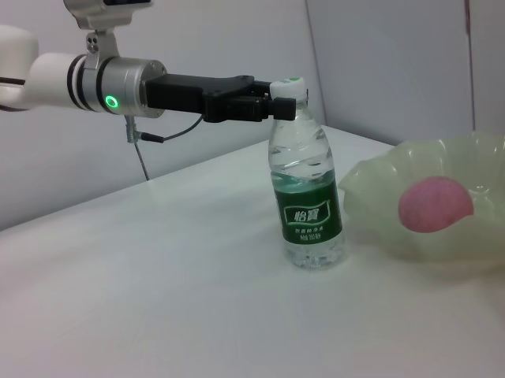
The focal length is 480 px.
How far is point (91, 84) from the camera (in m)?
0.453
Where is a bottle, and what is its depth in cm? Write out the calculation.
Position in the image: (308, 198)
Endpoints: (287, 79), (318, 268)
Apparent size = √((318 − 287)² + (268 − 79)²) = 192 px
True size ≈ 18.1 cm
Distance = focal length × true size ÷ apparent size = 480 × 18.1 ÷ 192 = 45.2 cm
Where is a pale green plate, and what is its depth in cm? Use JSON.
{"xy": [379, 205], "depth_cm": 52.3}
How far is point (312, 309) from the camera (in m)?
0.411
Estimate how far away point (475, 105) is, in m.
0.556
